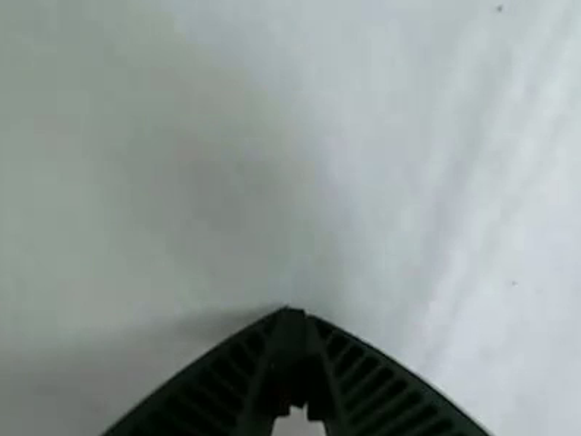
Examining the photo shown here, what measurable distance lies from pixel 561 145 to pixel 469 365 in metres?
0.044

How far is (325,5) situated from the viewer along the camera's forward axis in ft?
0.354

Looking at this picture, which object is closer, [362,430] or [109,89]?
[362,430]

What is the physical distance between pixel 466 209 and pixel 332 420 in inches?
1.69

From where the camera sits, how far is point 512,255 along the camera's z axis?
0.377 ft

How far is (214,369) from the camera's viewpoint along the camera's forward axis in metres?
0.109

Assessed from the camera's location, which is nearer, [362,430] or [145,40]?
[362,430]

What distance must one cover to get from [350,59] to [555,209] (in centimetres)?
4.4

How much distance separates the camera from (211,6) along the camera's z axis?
0.363 feet

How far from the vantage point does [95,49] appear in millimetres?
115

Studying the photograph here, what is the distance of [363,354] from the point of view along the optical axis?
4.27 inches

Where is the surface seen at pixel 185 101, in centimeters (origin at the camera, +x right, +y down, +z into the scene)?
(-1.8, -2.0, 11.6)

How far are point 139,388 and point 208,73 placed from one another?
0.063 metres

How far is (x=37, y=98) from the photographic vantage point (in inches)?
4.70

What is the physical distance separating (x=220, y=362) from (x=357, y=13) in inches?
2.41

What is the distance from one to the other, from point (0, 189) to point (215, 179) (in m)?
0.040

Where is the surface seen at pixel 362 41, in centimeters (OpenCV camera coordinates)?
(1.2, -2.9, 10.9)

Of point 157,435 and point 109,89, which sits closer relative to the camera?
point 157,435

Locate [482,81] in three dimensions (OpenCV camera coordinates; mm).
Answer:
(32, -23, 108)

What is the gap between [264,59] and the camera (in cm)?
11.2

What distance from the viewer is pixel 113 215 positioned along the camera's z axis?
12.4 centimetres
